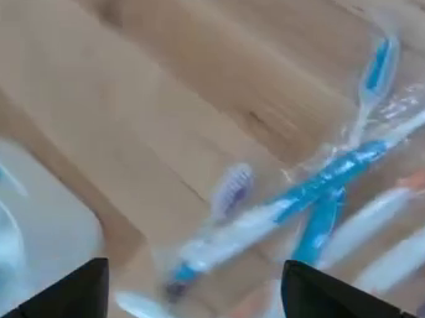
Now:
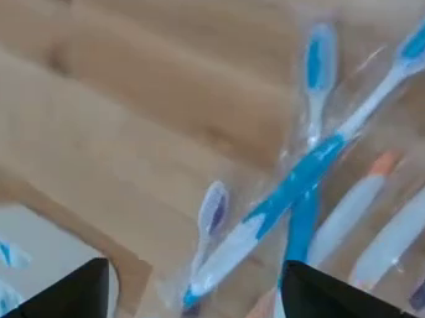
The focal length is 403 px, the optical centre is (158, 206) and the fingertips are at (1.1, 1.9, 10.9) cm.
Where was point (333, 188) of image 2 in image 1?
[359, 194]
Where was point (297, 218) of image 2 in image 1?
[319, 214]
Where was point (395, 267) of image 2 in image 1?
[404, 282]
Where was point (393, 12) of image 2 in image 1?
out of view
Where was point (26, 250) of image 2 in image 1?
[23, 185]
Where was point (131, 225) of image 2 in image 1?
[136, 189]
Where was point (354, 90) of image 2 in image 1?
[406, 104]
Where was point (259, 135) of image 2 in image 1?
[299, 129]
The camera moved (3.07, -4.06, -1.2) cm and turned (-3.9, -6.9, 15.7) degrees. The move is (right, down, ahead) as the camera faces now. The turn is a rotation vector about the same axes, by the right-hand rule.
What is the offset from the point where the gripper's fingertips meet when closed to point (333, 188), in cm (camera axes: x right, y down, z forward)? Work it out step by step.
Match in image 1: (359, 194)
Lens distortion: small
With the camera's turn undone = (359, 194) rotated by (3.9, 6.9, -15.7) degrees = (410, 100)
Shift in y = 100 − 188 = -88 px
Pixels from centre = 100 − 206 = -106 px
Depth = (focal length × move down − pixels from centre × move ahead) ÷ shift = (403 × (-4.06) − (-106) × (-1.2)) ÷ (-88) = (-1636.18 − 127.2) ÷ (-88) = -1763.38 ÷ (-88) = 20.0 cm
Right of the camera = (x − centre x) × depth ÷ focal length = (333 − 158) × 20.0 ÷ 403 = 8.7 cm
Down from the camera = (y − centre y) × depth ÷ focal length = (188 − 206) × 20.0 ÷ 403 = -0.9 cm
Offset = (right, down, depth) − fingertips = (8.7, -0.9, 20.0) − (1.1, 1.9, 10.9) = (7.6, -2.8, 9.1) cm
If I closed now, would that point be between the fingertips? no
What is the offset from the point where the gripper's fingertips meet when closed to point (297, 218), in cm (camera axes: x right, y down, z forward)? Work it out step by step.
Match in image 1: (319, 214)
Lens distortion: small
With the camera's turn undone = (319, 214) rotated by (3.9, 6.9, -15.7) degrees = (371, 133)
Shift in y = 133 − 218 = -85 px
Pixels from centre = 133 − 206 = -73 px
Depth = (focal length × move down − pixels from centre × move ahead) ÷ shift = (403 × (-4.06) − (-73) × (-1.2)) ÷ (-85) = (-1636.18 − 87.6) ÷ (-85) = -1723.78 ÷ (-85) = 20.3 cm
Right of the camera = (x − centre x) × depth ÷ focal length = (297 − 158) × 20.3 ÷ 403 = 7.0 cm
Down from the camera = (y − centre y) × depth ÷ focal length = (218 − 206) × 20.3 ÷ 403 = 0.6 cm
Offset = (right, down, depth) − fingertips = (7.0, 0.6, 20.3) − (1.1, 1.9, 10.9) = (5.9, -1.3, 9.4) cm
If I closed now, would that point be between the fingertips? no
